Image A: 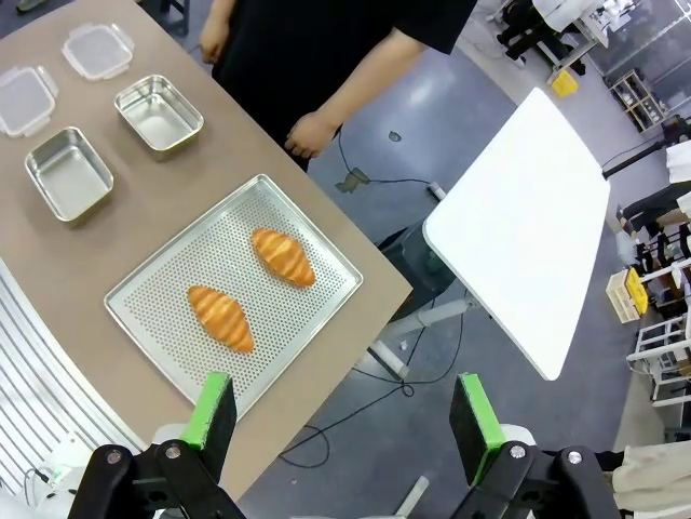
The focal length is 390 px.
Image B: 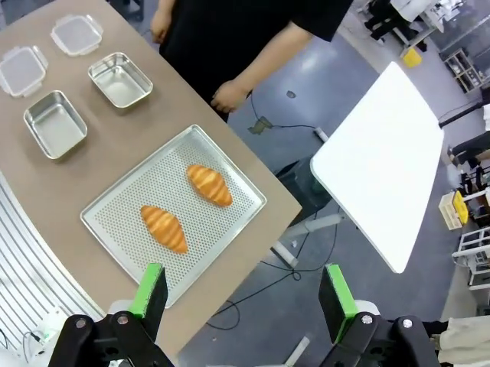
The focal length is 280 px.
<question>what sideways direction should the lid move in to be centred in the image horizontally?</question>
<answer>right</answer>
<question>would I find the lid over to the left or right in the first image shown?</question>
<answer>left</answer>
